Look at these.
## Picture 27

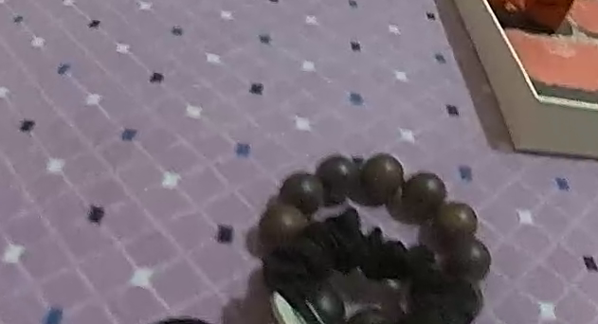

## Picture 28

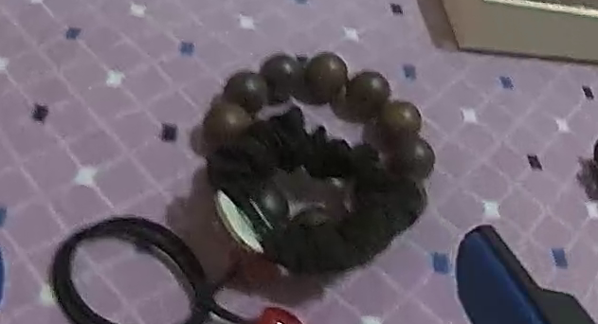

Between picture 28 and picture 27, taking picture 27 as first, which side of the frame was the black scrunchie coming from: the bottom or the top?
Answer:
The bottom.
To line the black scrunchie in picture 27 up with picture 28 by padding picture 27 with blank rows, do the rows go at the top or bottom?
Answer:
Bottom.
